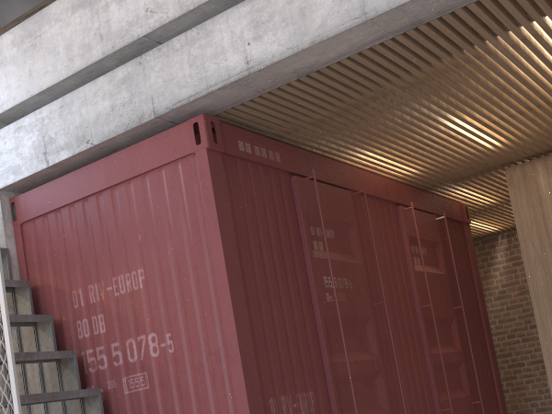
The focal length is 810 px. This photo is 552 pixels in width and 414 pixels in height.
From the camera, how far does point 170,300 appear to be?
522 centimetres

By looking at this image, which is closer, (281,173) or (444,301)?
(281,173)

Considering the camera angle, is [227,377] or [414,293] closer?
[227,377]

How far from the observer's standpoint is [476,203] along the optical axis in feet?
31.7

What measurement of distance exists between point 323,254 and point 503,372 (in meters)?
6.62

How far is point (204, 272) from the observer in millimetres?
5100

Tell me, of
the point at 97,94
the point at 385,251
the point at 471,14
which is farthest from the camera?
the point at 385,251

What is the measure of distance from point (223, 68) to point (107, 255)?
1.54 metres

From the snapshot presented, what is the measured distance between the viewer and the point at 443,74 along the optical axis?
5578 millimetres

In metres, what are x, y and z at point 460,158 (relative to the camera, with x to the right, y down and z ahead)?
(1.68, -0.43, 7.63)

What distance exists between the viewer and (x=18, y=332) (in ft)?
19.1

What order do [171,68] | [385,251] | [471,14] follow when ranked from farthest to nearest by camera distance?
[385,251], [171,68], [471,14]

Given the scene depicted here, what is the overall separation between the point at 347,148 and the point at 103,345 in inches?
101

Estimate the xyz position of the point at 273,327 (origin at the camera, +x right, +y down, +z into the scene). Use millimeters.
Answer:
(-14, 795, 5312)

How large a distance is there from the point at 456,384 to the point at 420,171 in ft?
6.78

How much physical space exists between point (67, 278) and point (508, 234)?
7855 mm

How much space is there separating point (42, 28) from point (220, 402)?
3.03 metres

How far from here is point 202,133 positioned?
17.1 feet

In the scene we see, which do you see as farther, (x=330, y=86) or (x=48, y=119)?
(x=48, y=119)

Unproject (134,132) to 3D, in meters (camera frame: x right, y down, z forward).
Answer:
(-0.95, -0.50, 5.48)

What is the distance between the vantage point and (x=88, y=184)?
18.7 ft

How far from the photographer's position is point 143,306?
5346 mm

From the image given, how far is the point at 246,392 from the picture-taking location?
15.8 ft
